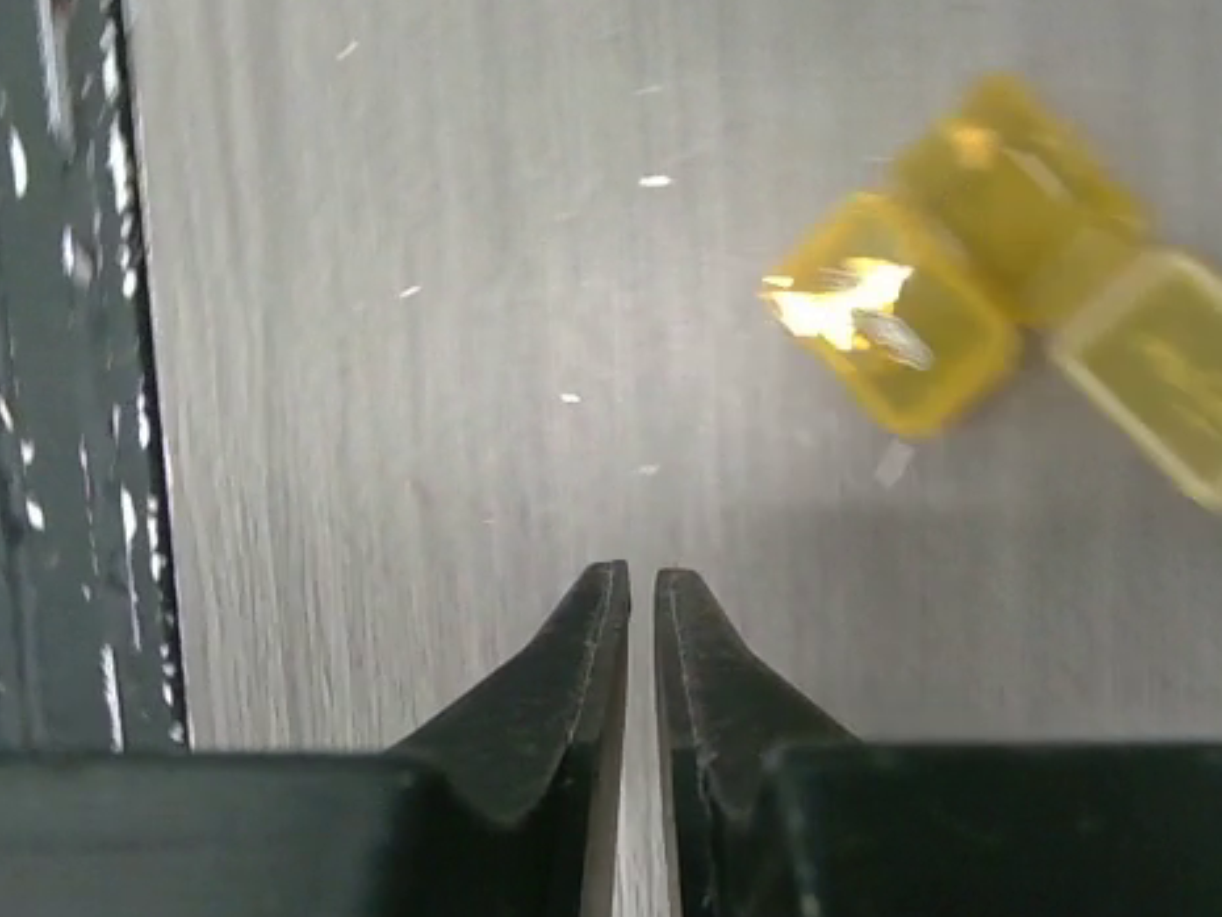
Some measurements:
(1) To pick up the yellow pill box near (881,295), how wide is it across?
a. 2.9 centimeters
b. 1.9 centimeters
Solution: a. 2.9 centimeters
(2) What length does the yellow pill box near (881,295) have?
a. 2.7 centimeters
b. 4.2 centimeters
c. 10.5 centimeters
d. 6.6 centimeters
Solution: b. 4.2 centimeters
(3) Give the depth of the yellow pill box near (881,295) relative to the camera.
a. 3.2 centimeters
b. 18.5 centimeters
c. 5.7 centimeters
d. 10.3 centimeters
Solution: b. 18.5 centimeters
